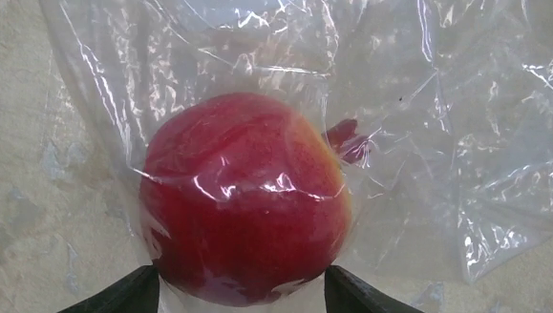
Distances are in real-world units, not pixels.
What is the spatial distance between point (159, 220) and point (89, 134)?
0.252ft

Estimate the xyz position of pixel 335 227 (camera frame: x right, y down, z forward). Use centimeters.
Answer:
(1.7, 2.1, 12.2)

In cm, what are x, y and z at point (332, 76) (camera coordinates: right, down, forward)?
(2.3, -3.4, 17.8)

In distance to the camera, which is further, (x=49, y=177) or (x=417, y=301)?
(x=417, y=301)

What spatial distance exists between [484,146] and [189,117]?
0.14m

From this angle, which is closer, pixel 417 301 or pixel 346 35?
pixel 346 35

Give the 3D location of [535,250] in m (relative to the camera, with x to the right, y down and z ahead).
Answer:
(0.132, 0.048, 0.219)

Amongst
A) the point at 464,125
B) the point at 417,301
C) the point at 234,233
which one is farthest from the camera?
the point at 417,301

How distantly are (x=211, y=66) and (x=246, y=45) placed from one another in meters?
0.02

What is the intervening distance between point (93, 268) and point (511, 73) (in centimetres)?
21.1

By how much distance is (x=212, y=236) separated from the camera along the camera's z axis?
11.1 cm

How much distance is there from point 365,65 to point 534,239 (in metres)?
0.13

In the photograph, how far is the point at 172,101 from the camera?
17.1 centimetres

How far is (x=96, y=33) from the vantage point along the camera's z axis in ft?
0.53

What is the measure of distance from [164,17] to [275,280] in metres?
0.11

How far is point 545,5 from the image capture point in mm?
188

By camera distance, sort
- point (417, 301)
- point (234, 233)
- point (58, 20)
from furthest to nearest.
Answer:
point (417, 301) → point (58, 20) → point (234, 233)

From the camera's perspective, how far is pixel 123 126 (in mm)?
173

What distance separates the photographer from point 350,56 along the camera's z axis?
177 mm

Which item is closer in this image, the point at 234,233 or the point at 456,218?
the point at 234,233

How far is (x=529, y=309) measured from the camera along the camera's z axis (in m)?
0.23

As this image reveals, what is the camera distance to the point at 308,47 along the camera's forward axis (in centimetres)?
17.3

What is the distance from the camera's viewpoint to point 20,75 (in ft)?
0.53
